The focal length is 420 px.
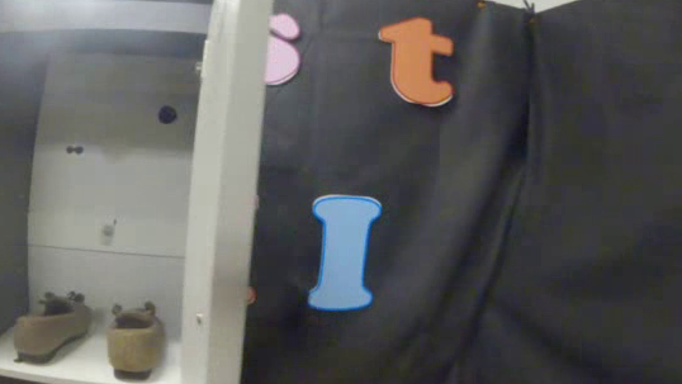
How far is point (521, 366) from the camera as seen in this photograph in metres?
0.849

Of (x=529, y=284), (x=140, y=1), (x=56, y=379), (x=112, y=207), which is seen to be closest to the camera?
(x=56, y=379)

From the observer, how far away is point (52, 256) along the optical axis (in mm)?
666

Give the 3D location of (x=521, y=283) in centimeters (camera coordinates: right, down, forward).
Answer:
(45.7, 24.3, 94.5)

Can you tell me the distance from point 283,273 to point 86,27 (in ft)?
2.387

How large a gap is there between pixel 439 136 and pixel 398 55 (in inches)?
10.06

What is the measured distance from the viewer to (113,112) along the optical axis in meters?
0.727

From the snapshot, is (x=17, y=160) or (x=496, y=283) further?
(x=496, y=283)

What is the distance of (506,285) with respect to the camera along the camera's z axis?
3.255 ft

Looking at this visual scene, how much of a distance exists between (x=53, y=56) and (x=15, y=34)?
24.9cm

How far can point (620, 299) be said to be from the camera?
26.21 inches

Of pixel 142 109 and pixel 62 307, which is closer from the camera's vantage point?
pixel 62 307

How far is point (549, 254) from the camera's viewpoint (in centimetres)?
88.9

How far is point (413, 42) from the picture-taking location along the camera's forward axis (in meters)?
1.015

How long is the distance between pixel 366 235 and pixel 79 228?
0.642 metres

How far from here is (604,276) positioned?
0.725m

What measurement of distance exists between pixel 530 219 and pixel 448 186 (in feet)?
0.774

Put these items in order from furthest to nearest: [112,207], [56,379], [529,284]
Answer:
[529,284] > [112,207] > [56,379]

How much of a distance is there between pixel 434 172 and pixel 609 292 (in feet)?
1.734

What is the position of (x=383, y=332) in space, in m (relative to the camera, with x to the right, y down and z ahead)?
(0.116, 0.398, 0.985)

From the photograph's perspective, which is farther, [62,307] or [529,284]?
[529,284]

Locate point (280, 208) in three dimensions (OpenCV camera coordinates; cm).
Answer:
(-13.8, 4.3, 95.2)

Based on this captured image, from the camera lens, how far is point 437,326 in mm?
1013
